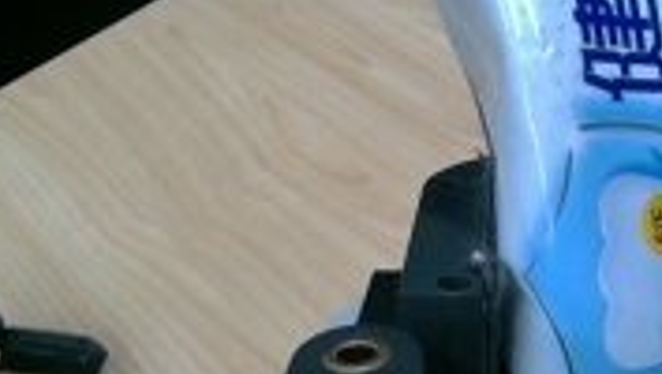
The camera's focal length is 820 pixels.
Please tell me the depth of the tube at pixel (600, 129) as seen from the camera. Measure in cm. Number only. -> 7.8
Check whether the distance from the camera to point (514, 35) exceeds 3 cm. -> Yes
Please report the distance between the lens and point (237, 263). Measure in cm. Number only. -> 41.6
